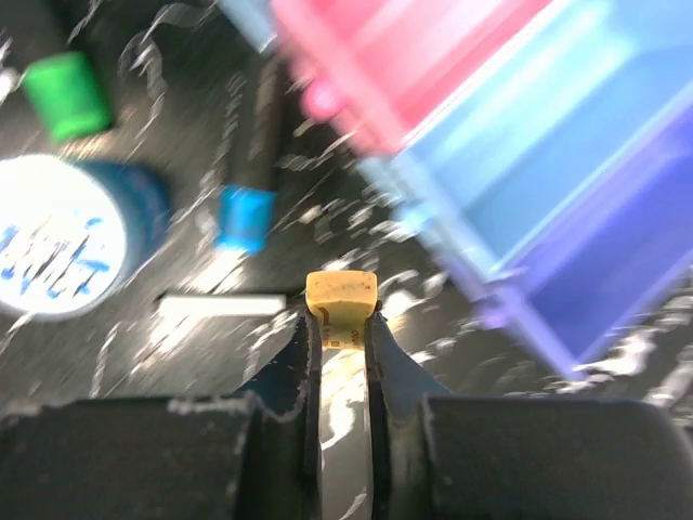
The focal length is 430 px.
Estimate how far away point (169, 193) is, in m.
0.23
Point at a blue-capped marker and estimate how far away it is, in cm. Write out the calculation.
Position in the image: (246, 200)
Opposite edges: (238, 248), (273, 56)
Span in pixels = sqrt((273 - 238)**2 + (248 - 56)**2) = 195 px
Physical span ~ 10.2 cm
Distance = focal length * physical span / span in pixels = 430 * 10.2 / 195 = 22.5 cm
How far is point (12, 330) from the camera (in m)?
0.24
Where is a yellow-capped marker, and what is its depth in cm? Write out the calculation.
Position in the image: (340, 297)
Opposite edges: (310, 310), (374, 310)
Span in pixels = 374 - 310 = 64 px
Physical span ~ 2.0 cm
Distance = focal length * physical span / span in pixels = 430 * 2.0 / 64 = 13.4 cm
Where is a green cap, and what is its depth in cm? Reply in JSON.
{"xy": [59, 83], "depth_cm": 19.9}
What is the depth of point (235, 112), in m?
0.23
